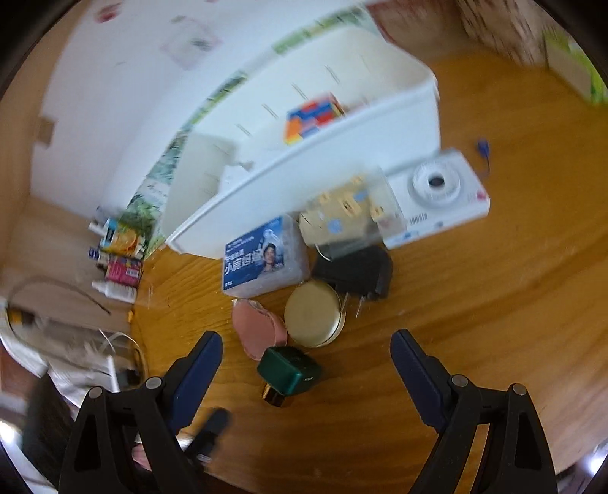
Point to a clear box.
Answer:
[350,213]

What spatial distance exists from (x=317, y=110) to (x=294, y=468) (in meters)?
0.345

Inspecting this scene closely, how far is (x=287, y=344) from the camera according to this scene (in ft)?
0.673

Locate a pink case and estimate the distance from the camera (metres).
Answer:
(257, 331), 0.210 metres

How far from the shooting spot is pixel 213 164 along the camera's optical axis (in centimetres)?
34.7

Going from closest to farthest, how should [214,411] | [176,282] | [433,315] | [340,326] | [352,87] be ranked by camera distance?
1. [214,411]
2. [433,315]
3. [340,326]
4. [352,87]
5. [176,282]

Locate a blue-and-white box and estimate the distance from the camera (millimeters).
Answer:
(262,258), 204 millimeters

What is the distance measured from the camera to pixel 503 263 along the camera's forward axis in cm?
12.5

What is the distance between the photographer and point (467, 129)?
15.7 cm

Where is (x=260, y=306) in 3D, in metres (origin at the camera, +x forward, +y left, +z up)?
(0.224, 0.046, -0.037)

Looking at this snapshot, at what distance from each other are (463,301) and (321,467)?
0.182 meters

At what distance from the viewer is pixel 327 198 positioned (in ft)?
0.515

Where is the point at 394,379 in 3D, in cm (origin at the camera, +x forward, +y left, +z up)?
(14.9, -6.3, -8.1)

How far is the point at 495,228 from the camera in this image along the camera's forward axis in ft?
0.435

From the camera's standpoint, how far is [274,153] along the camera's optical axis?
0.983ft

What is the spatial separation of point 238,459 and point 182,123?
0.520 metres

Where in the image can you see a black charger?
(357,272)

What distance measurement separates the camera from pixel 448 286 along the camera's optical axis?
0.479ft

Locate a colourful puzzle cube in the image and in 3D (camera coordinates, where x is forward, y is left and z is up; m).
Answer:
[314, 116], at (0.189, -0.006, 0.145)

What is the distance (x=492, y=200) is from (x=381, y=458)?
220mm

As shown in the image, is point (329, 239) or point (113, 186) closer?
point (329, 239)

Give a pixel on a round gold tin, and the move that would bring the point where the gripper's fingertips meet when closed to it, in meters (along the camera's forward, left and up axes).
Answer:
(314,314), offset (0.053, -0.004, 0.001)

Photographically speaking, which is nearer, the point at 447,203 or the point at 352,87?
the point at 447,203
